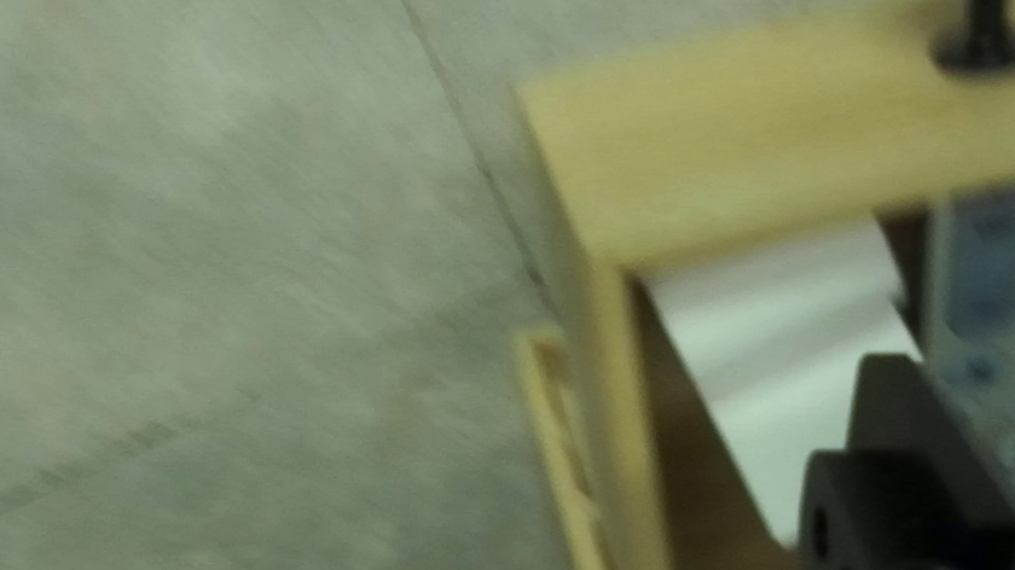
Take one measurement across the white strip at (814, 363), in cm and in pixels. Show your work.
Actual span ≈ 3.9 cm
Edge pixels: (710, 417), (899, 319)
Span in pixels = √((899 − 710)² + (417 − 319)²) = 213 px
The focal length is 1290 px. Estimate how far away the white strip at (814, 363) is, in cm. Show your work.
Depth = focal length × actual span ÷ span in pixels = 1290 × 3.9 ÷ 213 = 23.6 cm
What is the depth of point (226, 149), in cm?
34.3
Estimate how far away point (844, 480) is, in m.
0.143
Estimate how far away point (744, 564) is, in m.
0.317
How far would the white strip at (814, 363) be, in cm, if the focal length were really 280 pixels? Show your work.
Depth = focal length × actual span ÷ span in pixels = 280 × 3.9 ÷ 213 = 5.1 cm
